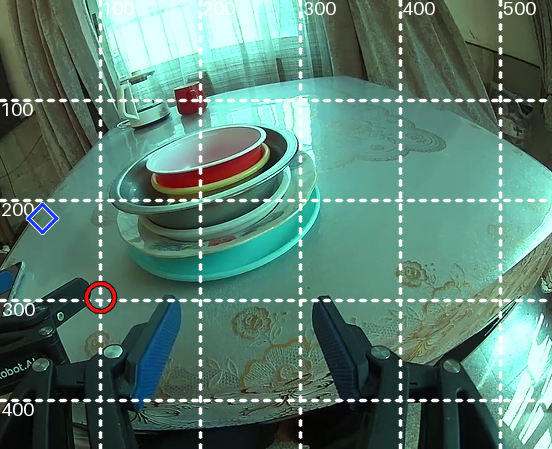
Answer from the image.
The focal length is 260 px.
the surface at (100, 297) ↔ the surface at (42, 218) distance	0.323 metres
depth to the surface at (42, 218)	0.348 metres
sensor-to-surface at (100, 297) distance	0.198 metres
